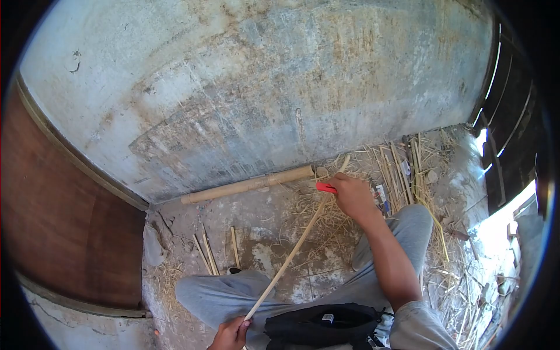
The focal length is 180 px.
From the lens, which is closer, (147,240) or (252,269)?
(252,269)

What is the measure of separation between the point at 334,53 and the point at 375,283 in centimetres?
71.4

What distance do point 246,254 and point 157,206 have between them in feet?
2.79

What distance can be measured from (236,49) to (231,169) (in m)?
0.65

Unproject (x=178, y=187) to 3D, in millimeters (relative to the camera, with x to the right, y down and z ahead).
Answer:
(-610, 76, 1031)

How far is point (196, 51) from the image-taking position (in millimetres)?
440

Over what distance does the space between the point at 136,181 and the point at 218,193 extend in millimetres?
582

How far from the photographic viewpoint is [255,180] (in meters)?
0.99

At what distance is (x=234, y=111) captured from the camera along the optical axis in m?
0.68

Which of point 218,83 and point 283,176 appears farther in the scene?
point 283,176

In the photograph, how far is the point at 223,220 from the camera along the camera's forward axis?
3.189ft

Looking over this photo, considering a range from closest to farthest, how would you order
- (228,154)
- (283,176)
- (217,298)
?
(217,298), (228,154), (283,176)

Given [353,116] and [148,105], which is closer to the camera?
[148,105]

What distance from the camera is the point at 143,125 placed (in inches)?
24.44

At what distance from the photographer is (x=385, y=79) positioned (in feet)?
1.92

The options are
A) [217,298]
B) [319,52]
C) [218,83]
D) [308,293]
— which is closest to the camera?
[217,298]

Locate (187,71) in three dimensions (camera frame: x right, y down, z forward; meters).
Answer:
(-0.296, -0.358, 0.492)

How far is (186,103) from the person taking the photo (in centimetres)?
59.9

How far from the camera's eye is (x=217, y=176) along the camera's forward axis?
101.1 cm

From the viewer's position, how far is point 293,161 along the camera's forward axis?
0.99 meters

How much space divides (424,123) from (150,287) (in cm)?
214.4

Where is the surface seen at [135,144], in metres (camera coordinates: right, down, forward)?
(-0.687, -0.153, 0.693)

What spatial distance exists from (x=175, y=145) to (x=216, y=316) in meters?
0.74
